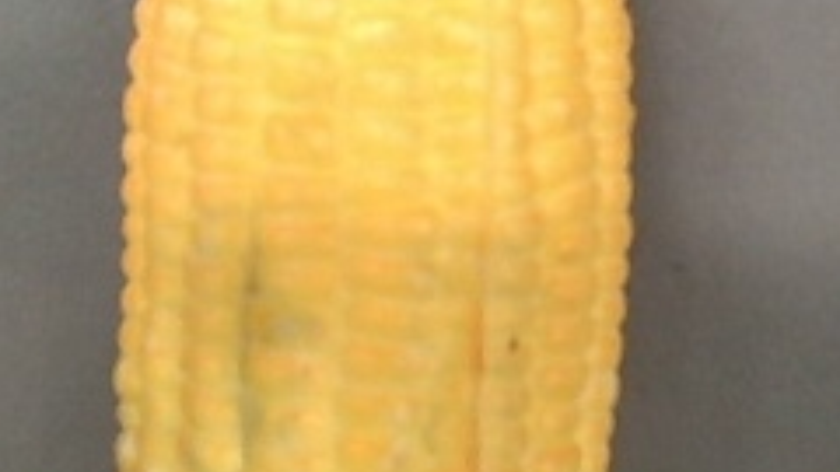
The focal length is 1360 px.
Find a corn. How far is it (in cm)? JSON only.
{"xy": [376, 113], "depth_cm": 11.9}
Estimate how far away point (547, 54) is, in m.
0.12
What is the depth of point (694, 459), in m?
0.16
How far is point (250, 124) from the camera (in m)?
0.12
